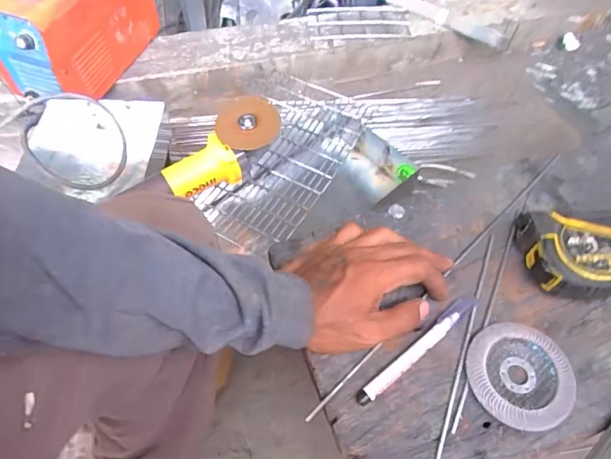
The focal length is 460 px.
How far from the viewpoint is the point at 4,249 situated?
0.746ft

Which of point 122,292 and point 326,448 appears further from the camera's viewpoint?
point 326,448

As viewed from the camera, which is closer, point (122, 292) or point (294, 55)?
point (122, 292)

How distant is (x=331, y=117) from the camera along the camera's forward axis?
2.799ft

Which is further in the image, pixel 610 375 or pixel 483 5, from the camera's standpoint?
pixel 483 5

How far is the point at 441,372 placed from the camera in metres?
0.369

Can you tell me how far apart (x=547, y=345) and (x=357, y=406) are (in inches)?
6.43

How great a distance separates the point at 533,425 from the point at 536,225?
16.2cm

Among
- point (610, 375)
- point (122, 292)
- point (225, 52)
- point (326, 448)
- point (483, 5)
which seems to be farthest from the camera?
point (483, 5)

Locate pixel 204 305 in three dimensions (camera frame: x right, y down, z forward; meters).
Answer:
(-0.068, 0.051, 0.307)

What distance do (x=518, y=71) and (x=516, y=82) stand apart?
0.142 feet

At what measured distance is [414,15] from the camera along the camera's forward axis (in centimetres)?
115.1

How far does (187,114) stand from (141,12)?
9.81 inches

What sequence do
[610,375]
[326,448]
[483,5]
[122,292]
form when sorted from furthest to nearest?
1. [483,5]
2. [326,448]
3. [610,375]
4. [122,292]

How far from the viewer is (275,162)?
2.592 feet

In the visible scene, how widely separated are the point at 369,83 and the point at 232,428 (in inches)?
35.00

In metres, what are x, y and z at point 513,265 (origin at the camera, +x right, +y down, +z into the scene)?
(0.192, 0.033, 0.422)

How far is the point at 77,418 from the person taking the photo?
1.047 ft

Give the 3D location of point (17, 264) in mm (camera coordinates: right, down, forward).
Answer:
(-147, 18, 233)

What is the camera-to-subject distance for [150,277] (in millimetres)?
276

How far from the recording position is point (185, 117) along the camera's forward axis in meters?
1.095

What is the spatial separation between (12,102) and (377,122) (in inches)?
29.93

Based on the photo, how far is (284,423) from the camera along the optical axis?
28.04 inches
